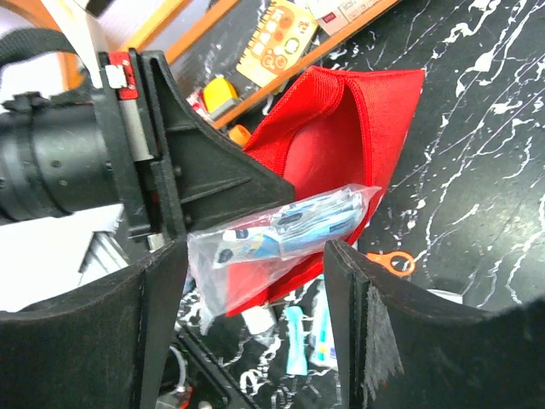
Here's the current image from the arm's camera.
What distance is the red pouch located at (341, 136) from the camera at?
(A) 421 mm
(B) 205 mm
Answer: (B)
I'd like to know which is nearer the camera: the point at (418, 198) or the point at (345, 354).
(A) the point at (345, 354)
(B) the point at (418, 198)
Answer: (A)
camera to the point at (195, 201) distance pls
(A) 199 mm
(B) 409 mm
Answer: (A)
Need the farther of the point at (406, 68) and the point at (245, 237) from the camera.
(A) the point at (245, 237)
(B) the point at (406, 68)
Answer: (B)
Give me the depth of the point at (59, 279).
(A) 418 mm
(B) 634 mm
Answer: (B)
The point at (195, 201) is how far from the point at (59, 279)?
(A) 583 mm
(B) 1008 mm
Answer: (A)
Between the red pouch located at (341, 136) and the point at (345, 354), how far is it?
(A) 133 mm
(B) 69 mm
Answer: (A)
